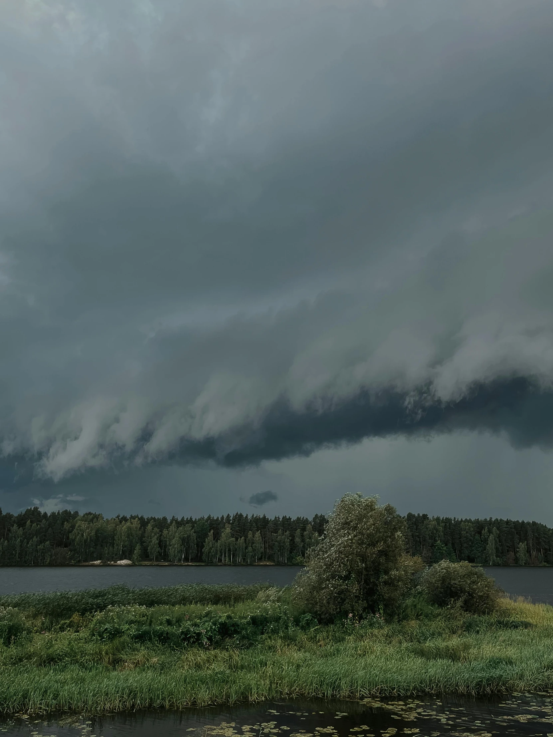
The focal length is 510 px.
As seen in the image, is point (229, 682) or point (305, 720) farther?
point (229, 682)

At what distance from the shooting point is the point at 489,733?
13125mm

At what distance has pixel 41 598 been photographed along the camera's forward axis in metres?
33.6

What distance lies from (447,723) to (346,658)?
23.2 ft

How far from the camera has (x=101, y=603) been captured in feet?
106

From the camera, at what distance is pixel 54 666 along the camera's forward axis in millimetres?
19031

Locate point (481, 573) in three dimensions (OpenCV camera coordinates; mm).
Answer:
(14668, 14668, 36469)

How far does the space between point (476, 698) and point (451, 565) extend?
20631mm

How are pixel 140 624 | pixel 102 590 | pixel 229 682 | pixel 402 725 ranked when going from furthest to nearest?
pixel 102 590, pixel 140 624, pixel 229 682, pixel 402 725

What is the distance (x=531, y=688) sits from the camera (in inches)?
702

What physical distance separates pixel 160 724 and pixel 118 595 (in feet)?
75.7

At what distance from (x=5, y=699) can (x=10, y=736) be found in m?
2.70

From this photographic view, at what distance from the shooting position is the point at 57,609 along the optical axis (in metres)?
31.6

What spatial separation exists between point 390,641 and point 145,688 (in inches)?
529

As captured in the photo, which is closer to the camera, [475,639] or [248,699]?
[248,699]

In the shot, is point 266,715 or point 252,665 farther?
point 252,665

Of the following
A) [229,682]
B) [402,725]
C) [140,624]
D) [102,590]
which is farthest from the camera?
[102,590]

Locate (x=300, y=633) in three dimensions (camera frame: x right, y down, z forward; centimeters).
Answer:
(122, 1357, 2611)

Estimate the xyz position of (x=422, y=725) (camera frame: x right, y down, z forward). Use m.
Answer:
(3.99, 9.73, 13.90)

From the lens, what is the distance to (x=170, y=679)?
1714 centimetres

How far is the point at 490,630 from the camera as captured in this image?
29.0m

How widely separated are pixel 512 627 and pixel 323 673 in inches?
712

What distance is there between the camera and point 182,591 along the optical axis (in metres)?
40.1
